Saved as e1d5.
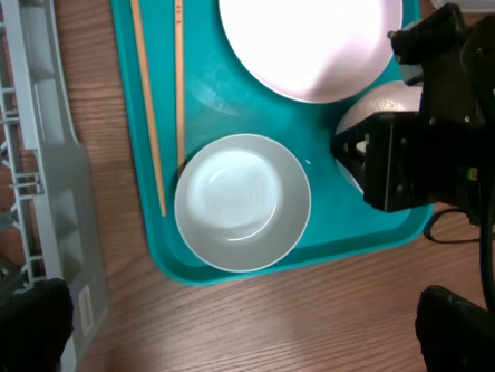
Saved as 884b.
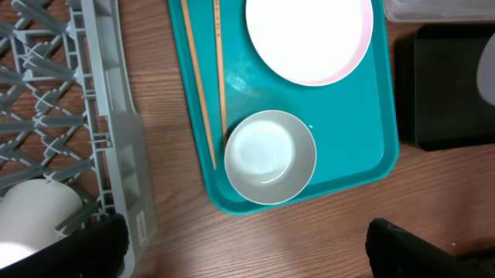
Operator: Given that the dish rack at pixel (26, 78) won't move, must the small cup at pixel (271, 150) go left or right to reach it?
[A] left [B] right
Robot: [A] left
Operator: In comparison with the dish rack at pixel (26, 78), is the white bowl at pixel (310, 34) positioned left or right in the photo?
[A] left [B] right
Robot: [B] right
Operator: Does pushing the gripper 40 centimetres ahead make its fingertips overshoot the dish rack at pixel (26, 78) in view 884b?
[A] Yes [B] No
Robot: [A] Yes
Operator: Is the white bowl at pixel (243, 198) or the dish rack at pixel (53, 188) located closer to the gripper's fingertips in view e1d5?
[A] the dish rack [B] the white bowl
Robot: [A] the dish rack
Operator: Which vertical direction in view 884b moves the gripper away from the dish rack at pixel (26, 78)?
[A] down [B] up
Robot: [A] down
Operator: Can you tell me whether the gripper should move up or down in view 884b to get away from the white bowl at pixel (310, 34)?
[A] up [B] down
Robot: [B] down
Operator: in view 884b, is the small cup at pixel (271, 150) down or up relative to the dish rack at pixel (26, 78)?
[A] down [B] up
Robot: [A] down
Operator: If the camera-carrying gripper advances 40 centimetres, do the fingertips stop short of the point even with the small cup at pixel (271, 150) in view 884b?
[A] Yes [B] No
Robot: [B] No
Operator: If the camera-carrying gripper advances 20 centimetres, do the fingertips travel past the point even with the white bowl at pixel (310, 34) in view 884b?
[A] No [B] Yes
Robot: [A] No
